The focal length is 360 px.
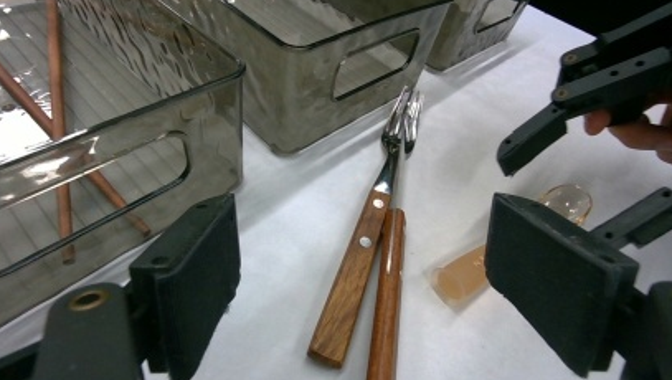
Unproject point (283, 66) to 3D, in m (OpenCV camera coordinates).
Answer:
(-0.027, -0.062, 0.180)

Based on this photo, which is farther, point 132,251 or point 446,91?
point 446,91

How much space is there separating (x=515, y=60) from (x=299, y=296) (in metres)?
0.35

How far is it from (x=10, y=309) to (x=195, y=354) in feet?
0.40

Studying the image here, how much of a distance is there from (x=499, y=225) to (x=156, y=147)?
0.20 meters

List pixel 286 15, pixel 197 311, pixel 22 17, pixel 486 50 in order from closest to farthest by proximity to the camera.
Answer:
pixel 197 311, pixel 22 17, pixel 286 15, pixel 486 50

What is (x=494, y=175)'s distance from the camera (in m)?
0.26

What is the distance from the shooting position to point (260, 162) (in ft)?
0.73

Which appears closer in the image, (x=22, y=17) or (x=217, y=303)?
(x=217, y=303)

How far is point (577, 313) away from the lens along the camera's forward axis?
0.07 meters

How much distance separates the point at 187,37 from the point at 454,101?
0.714 feet

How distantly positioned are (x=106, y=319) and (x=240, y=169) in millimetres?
148

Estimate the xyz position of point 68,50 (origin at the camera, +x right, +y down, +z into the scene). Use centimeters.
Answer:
(-19.3, -10.1, 25.6)

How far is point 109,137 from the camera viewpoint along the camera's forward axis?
12.3 cm

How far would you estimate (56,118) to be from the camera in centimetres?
20.8

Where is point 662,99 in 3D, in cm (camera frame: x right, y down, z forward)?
(18.4, -5.1, 20.0)

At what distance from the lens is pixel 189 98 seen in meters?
0.14

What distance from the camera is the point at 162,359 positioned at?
0.07m

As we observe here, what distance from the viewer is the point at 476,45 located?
1.137ft

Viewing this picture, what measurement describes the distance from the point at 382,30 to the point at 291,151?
0.09 m

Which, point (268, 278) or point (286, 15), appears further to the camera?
point (286, 15)

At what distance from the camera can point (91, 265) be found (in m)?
0.16

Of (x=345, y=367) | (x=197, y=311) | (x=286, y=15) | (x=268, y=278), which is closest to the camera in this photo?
(x=197, y=311)
